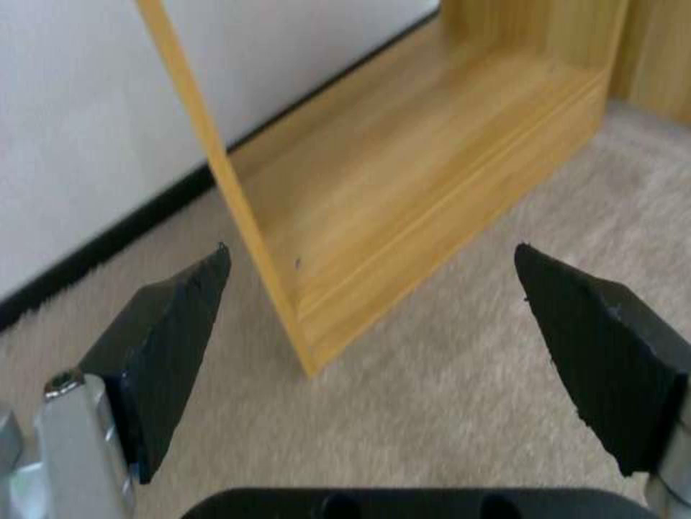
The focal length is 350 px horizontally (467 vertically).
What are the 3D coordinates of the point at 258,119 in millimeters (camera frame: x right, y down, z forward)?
(-205, -234, 780)

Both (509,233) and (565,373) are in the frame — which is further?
(509,233)

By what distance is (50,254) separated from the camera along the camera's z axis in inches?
25.75

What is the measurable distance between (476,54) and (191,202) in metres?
0.601

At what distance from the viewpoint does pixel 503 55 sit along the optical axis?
23.63 inches

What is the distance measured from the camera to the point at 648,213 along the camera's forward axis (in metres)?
0.472

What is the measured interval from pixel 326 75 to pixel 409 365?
586 millimetres

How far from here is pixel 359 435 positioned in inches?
16.11

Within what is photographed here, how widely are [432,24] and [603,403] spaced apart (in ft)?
2.457

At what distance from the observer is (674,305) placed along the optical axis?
1.321 feet

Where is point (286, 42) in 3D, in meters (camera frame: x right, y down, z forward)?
(-0.135, -0.347, 0.746)

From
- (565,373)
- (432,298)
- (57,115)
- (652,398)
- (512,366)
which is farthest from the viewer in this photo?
(57,115)

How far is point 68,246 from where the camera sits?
2.179 ft

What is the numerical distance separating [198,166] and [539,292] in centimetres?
73.7

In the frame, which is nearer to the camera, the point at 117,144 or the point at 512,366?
the point at 512,366

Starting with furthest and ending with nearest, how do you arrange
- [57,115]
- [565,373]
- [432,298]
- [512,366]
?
[57,115] > [432,298] > [512,366] > [565,373]

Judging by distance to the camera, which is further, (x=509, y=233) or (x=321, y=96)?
(x=321, y=96)

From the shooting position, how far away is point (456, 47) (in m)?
0.651

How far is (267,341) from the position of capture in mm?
506

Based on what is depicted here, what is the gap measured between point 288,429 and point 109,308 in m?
0.405

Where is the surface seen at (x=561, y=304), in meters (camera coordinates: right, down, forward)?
(0.062, 0.010, 0.101)

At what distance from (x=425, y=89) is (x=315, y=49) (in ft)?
1.014

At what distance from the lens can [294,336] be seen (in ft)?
1.355
